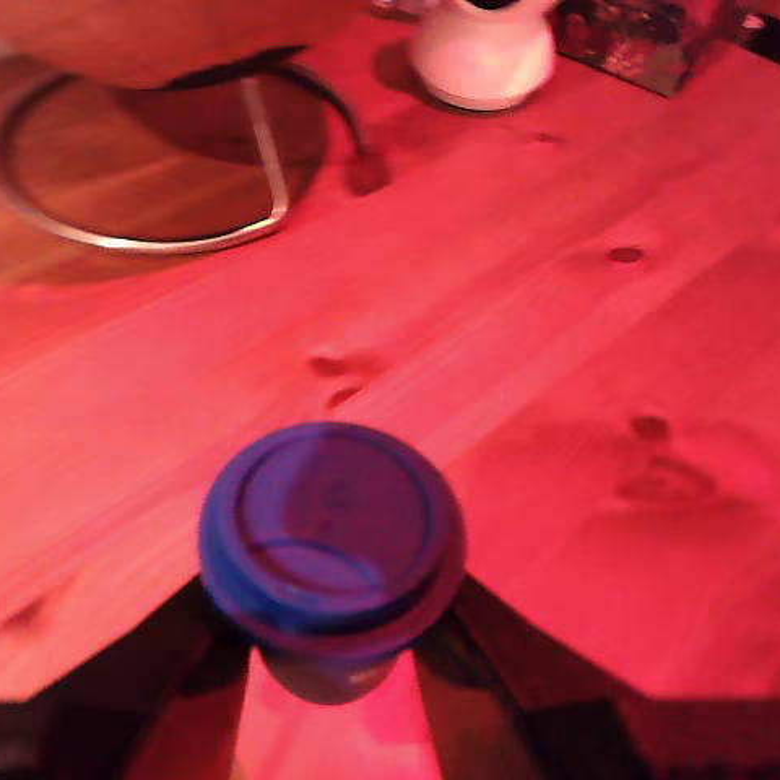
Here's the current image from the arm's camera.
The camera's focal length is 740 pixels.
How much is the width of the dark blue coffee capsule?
About 3.2 centimetres
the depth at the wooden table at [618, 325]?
About 32.0 centimetres
